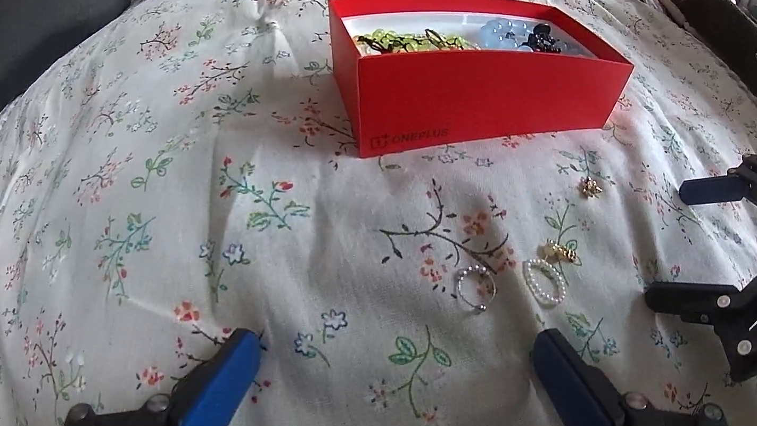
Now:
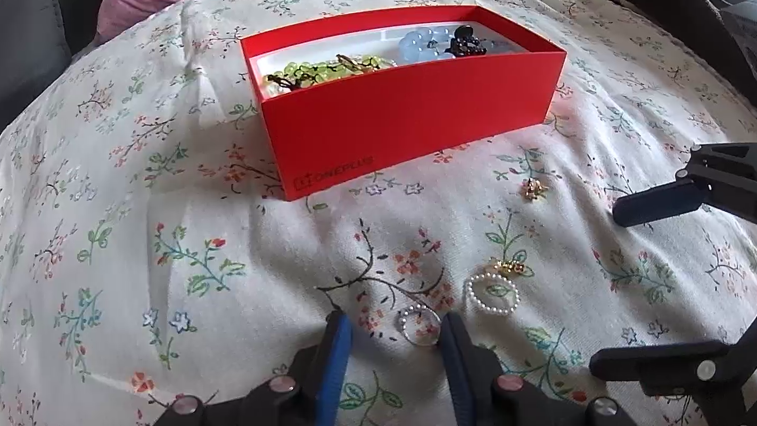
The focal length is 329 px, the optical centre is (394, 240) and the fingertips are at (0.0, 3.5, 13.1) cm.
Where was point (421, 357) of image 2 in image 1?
[476, 318]
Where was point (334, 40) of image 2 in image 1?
[418, 15]
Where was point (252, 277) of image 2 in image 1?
[315, 219]
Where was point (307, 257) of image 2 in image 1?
[377, 203]
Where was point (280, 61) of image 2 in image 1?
[367, 26]
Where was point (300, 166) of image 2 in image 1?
[379, 126]
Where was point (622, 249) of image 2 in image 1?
[658, 260]
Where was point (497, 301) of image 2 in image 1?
[548, 283]
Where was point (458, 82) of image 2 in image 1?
[532, 75]
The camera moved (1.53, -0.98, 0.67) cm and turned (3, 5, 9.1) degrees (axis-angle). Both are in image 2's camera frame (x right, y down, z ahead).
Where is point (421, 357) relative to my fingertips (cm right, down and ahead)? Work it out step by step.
Same point in image 1: (476, 318)
Lens distortion: too large to triangulate
Depth ≈ 11.1 cm
Right of the camera ≈ 1.0 cm
Down from the camera ≈ 4.2 cm
Offset = (right, down, depth) - fingertips = (1.0, 4.2, 11.1) - (0.0, 3.5, 13.1) = (1.0, 0.7, -2.0) cm
Between the fingers? yes
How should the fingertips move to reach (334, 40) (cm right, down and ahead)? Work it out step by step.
Same point in image 1: (418, 15)
Lens distortion: too large to triangulate
Depth ≈ 17.6 cm
Right of the camera ≈ -3.8 cm
Down from the camera ≈ -12.5 cm
Offset = (right, down, depth) - fingertips = (-3.8, -12.5, 17.6) - (0.0, 3.5, 13.1) = (-3.8, -16.0, 4.5) cm
Between the fingers? no
